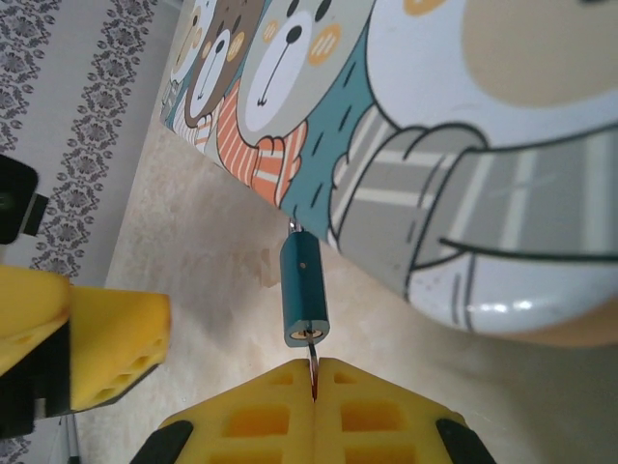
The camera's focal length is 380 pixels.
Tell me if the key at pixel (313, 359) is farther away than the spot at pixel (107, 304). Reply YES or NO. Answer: NO
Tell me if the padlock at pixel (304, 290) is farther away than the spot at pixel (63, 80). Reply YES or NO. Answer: NO
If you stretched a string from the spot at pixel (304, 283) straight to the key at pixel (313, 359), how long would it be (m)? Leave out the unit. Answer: 0.018
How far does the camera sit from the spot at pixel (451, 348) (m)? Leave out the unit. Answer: 0.108
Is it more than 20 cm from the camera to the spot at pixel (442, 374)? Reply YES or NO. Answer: NO
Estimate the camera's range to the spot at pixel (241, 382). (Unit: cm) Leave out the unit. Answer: 19.6
